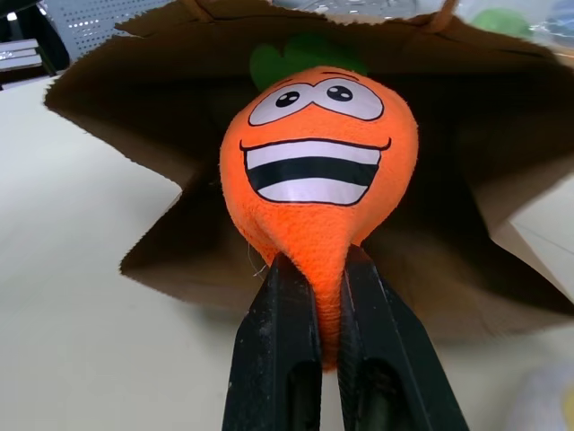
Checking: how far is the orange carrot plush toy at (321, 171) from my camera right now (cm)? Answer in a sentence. From the lens, the orange carrot plush toy at (321, 171) is about 8.9 cm away.
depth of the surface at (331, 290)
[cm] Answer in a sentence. The estimated depth of the surface at (331, 290) from the camera is 7.5 cm.
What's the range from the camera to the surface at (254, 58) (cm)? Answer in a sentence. The distance between the lens and the surface at (254, 58) is 13.7 cm.
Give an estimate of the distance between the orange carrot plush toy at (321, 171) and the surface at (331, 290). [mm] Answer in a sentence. The distance of the orange carrot plush toy at (321, 171) from the surface at (331, 290) is about 30 mm.
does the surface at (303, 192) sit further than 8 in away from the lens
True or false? False.
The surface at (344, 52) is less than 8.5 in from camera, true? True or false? True.
